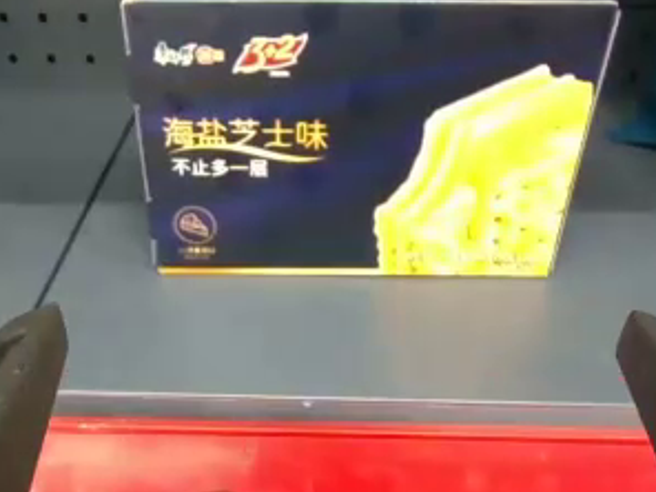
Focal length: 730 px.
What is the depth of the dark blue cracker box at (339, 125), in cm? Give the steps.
Real span ≈ 16.6 cm
Opposite edges: (137, 124), (589, 128)
Apparent span = √((589 − 137)² + (128 − 124)²) = 452 px
Depth = focal length × real span ÷ apparent span = 730 × 16.6 ÷ 452 = 26.8 cm
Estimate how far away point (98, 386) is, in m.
0.248
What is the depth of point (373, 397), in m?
0.244
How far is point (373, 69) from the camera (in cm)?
25.4
